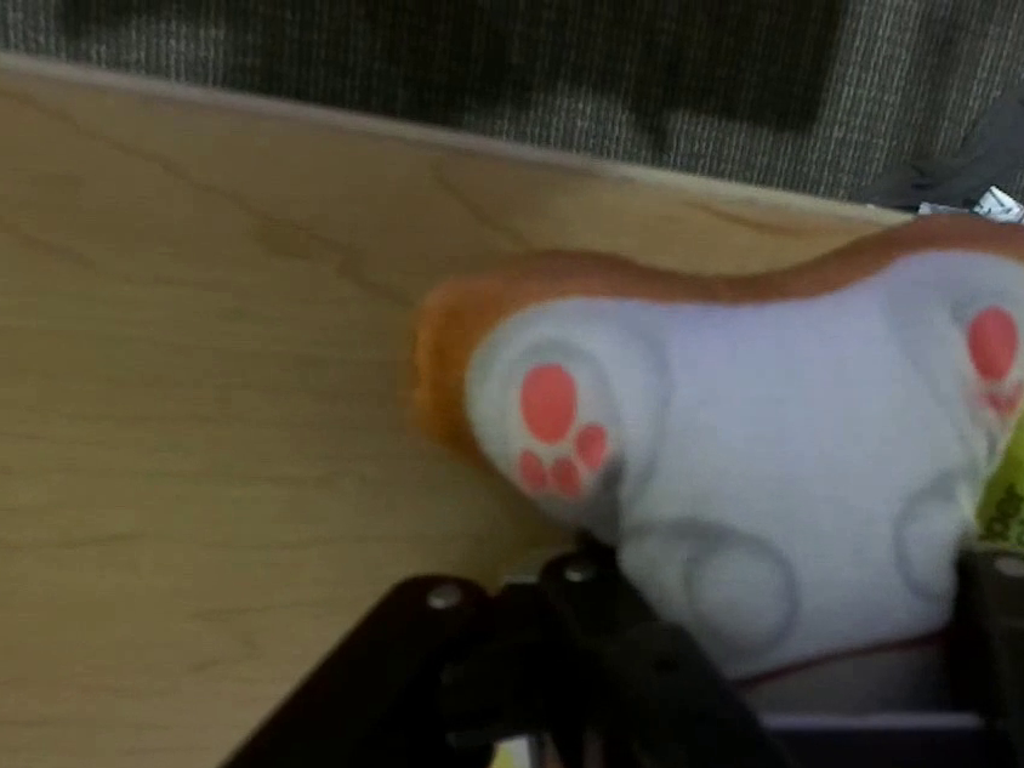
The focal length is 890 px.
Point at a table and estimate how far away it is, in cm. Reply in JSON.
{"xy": [107, 425], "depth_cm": 14.6}
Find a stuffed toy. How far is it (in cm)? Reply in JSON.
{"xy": [775, 411], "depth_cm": 12.8}
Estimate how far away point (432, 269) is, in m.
0.149
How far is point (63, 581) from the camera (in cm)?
15.4
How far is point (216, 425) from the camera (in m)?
0.150
